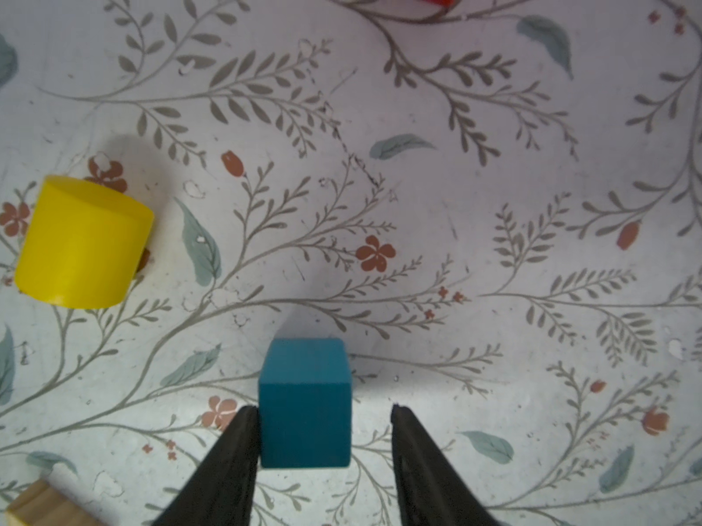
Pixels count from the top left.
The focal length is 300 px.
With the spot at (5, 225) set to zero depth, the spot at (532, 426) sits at 39 millimeters.
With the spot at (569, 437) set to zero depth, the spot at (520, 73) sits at -27 millimeters.
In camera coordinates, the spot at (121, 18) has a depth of 93 millimeters.
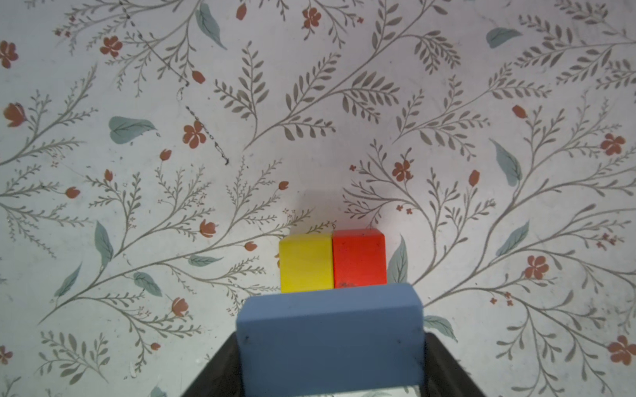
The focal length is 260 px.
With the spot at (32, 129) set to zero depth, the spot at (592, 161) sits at -35 millimeters.
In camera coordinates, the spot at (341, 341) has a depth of 82 millimeters.
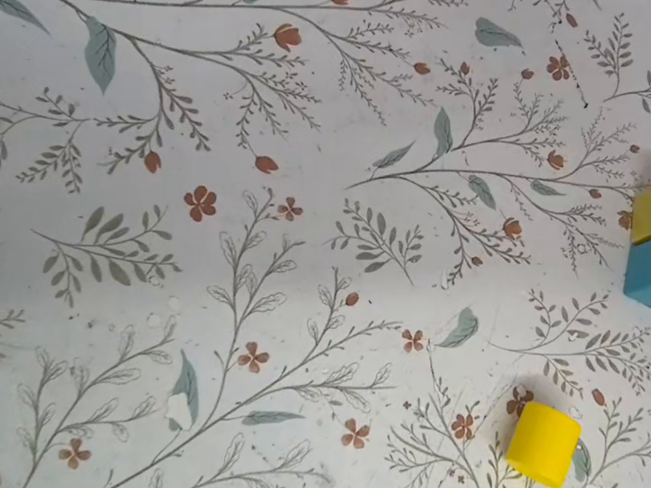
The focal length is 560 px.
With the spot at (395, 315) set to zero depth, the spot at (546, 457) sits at -40 millimeters.
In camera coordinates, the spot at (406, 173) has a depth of 322 millimeters.
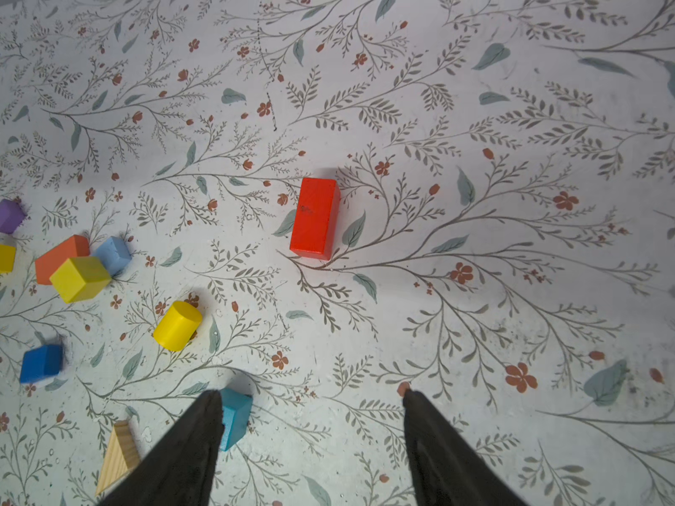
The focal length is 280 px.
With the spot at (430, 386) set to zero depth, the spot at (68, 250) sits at 68 millimeters.
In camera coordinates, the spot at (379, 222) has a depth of 249 millimeters.
